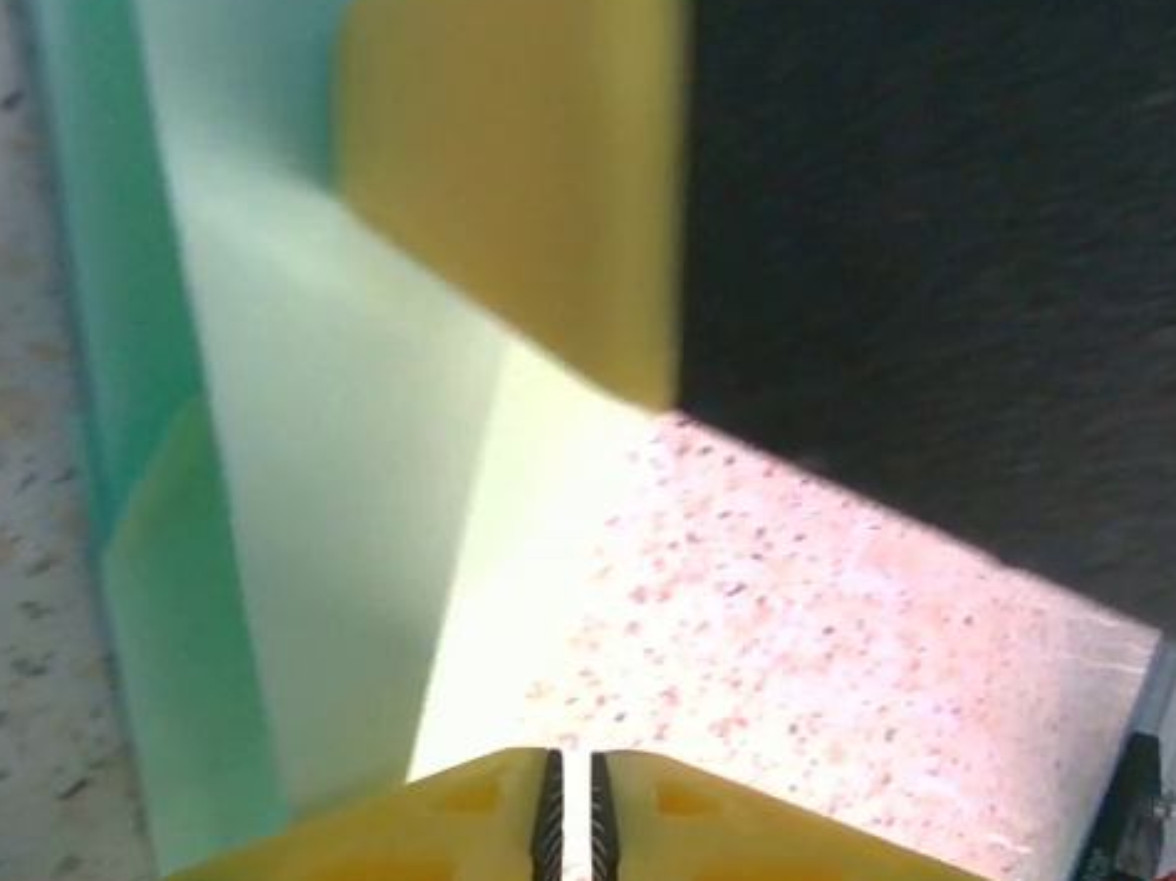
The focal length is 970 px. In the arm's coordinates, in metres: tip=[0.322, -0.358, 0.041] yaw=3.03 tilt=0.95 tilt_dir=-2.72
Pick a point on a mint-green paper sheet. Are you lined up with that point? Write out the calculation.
Mint-green paper sheet: at (335, 624)
Spot straight below the gripper: (385, 725)
Offset right in the picture ≈ -0.007 m
Offset up in the picture ≈ 0.013 m
Picture right, in the arm's axes = (cos(yaw), sin(yaw)) = (cos(3.03), sin(3.03)) = (-0.994, 0.111)
Picture up, in the arm's axes = (-sin(yaw), cos(yaw)) = (-0.111, -0.994)
Move = offset right * picture right + offset up * picture up = -0.007 * (-0.994, 0.111) + 0.013 * (-0.111, -0.994) = (0.006, -0.014) m
Goal = tip + move = (0.322, -0.358) + (0.006, -0.014) = (0.328, -0.372) m
Length of the move = sqrt(0.006^2 + (-0.014)^2) = 0.015 m
Lined up (within 0.02 m)? 0.015 < 0.02, so yes
